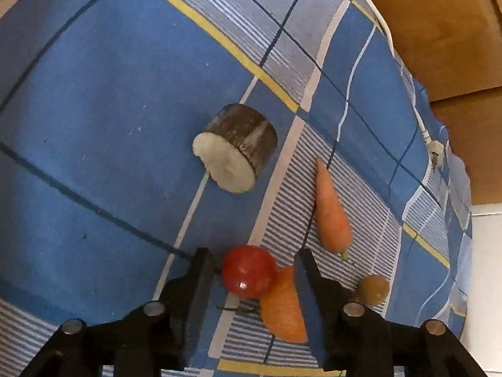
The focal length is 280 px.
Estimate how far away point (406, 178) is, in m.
0.250
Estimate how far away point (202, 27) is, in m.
0.131
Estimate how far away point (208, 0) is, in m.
0.134
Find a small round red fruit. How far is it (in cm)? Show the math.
Position in the image: (250, 268)
Endpoints: (222, 271), (276, 271)
Span in pixels = 276 - 222 = 54 px
Physical span: about 2.5 cm
Distance = focal length * physical span / span in pixels = 280 * 2.5 / 54 = 13.0 cm
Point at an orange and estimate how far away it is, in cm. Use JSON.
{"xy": [280, 309], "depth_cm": 11.9}
